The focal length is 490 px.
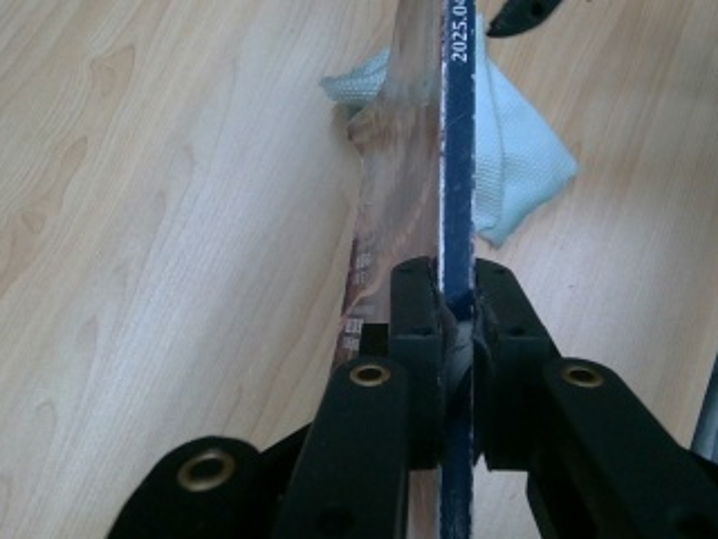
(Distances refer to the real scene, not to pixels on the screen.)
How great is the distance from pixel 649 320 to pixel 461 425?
0.892ft

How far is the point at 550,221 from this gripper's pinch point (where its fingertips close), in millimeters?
225

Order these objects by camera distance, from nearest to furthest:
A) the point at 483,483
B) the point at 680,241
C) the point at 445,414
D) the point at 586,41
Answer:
the point at 445,414 < the point at 483,483 < the point at 680,241 < the point at 586,41

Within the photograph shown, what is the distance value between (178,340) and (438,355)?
246 mm

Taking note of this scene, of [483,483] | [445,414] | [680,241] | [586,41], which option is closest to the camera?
[445,414]

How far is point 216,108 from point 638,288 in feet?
0.964

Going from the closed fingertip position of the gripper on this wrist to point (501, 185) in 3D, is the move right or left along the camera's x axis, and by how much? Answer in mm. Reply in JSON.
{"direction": "right", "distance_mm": 69}

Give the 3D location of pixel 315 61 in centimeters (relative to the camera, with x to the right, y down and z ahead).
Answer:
(-2.8, -13.6, 32.2)

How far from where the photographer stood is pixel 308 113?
0.316 m

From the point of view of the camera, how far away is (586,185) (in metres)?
0.311

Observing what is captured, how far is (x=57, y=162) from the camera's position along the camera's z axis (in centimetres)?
30.8

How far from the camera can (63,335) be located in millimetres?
292

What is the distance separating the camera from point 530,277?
0.301m

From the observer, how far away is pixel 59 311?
0.965ft

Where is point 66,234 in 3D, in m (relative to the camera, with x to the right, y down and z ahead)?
(-0.172, -0.021, 0.301)

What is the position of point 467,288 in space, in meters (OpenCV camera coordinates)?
(0.020, 0.004, 0.090)

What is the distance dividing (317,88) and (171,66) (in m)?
0.093

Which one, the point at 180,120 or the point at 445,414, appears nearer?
the point at 445,414

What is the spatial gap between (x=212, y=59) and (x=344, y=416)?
1.029ft

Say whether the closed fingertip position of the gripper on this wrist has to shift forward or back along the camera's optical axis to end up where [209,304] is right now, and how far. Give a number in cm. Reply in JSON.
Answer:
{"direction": "forward", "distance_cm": 18.4}

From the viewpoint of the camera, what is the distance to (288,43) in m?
0.324

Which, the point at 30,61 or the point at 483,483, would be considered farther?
the point at 30,61

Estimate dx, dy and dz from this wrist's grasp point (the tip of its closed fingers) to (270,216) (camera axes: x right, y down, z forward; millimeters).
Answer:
(-73, -40, 193)

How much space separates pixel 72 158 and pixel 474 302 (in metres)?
0.302

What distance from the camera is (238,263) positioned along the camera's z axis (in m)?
0.300

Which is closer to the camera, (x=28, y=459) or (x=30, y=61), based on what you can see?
(x=28, y=459)

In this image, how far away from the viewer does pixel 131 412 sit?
285 millimetres
